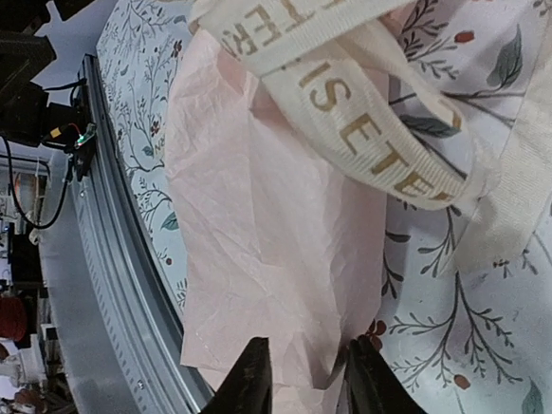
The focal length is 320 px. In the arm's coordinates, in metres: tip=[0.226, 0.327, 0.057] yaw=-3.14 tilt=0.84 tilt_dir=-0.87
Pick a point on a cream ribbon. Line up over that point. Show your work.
Cream ribbon: pixel (298, 22)
Going straight down, the gripper lands at: (309, 349)
Gap right in the picture ≈ 0.021 m (measured in the arm's xy plane; from this camera angle, the point appears left of the landing spot)
Gap up in the picture ≈ 0.086 m
Picture right, in the arm's axes = (cos(yaw), sin(yaw)) = (cos(-3.14), sin(-3.14)) = (-1.000, -0.002)
Picture up, in the arm's axes = (-sin(yaw), cos(yaw)) = (0.002, -1.000)
Move = gap right × picture right + gap up × picture up = 0.021 × (-1.000, -0.002) + 0.086 × (0.002, -1.000) = (-0.021, -0.086) m
Goal = tip + move = (0.226, 0.327) + (-0.021, -0.086) = (0.205, 0.241) m
Distance to move = √((-0.021)² + (-0.086)²) = 0.089 m
Lined up before the move (within 0.02 m)? 0.089 ≥ 0.02, so no
